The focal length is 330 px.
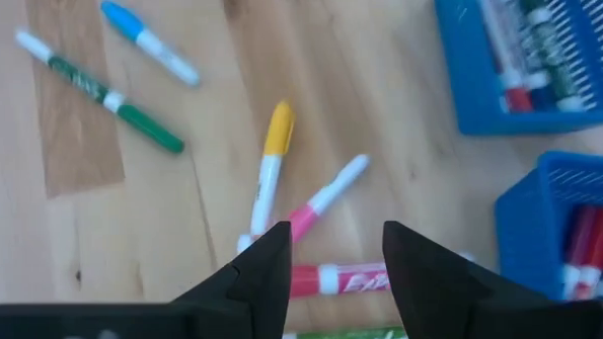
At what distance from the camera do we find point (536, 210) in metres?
0.169

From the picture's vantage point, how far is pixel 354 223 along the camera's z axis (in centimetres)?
21.0

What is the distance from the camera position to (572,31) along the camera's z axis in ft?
0.784

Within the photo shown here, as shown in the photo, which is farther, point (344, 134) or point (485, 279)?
point (344, 134)

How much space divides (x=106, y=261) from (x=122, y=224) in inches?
0.89

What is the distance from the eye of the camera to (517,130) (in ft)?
0.689

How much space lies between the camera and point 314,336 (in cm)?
17.8

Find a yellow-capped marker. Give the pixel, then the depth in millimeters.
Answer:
(270, 168), 207 millimeters

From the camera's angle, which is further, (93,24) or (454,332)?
(93,24)

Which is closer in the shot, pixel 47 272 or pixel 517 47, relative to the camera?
pixel 47 272

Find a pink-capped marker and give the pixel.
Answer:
(325, 195)

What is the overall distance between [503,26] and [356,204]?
17.4cm

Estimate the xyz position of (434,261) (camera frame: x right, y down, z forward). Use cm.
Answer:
(3.0, 2.1, 7.4)

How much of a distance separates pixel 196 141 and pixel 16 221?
0.369 ft

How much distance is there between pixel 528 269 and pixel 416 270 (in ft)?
0.452

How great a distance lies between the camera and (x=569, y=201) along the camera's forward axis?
8.50 inches

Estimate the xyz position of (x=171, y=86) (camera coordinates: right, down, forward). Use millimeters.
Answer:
(-88, -57, 227)

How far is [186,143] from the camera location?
21.6 cm

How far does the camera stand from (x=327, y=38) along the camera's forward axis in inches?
9.75

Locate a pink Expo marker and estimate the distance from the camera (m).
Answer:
(335, 280), 0.184 m
